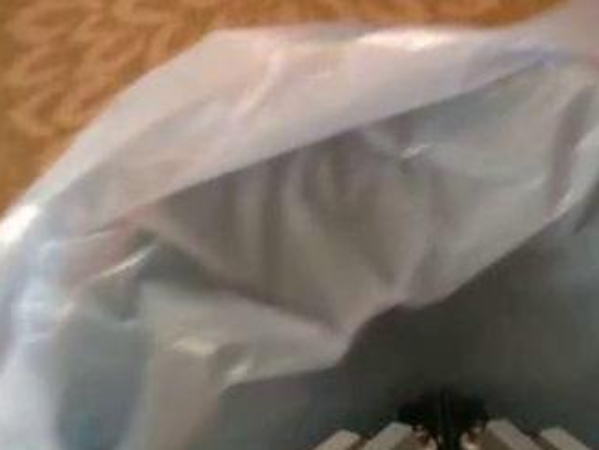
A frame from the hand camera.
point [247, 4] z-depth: 56.5 centimeters
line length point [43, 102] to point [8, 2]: 11.0 centimeters
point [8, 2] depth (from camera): 61.9 centimeters
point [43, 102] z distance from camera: 56.2 centimeters
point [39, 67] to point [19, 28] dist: 4.6 centimeters
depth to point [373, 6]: 54.0 centimeters
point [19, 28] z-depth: 60.2 centimeters
